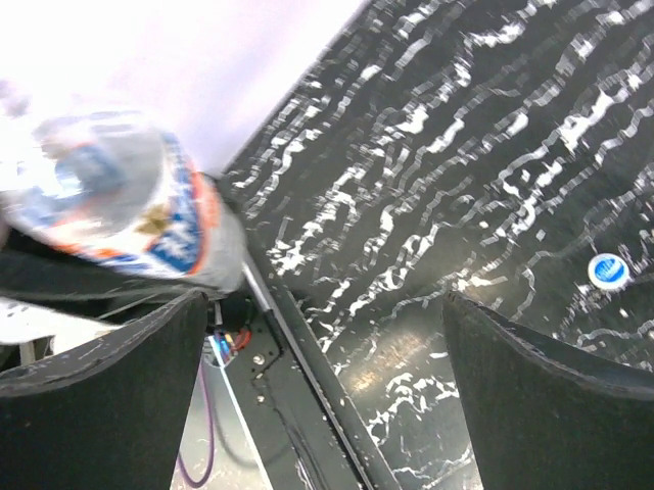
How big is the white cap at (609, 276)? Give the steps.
True span ≈ 3.5 cm
Opposite edges: (609, 253), (609, 290)
Span in the image = 290 − 253 = 37 px
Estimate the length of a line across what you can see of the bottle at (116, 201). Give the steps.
True span ≈ 7.3 cm
Opposite edges: (104, 265), (135, 110)
Span in the image = √((135 − 104)² + (265 − 110)²) = 158 px
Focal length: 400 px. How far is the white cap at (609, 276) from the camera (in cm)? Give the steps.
Depth = focal length × true span / span in the image = 400 × 3.5 / 37 = 37.8 cm
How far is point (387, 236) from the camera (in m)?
0.515
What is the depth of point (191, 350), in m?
0.130
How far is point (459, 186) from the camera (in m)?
0.476
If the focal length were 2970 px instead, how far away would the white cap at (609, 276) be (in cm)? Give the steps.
Depth = focal length × true span / span in the image = 2970 × 3.5 / 37 = 280.9 cm
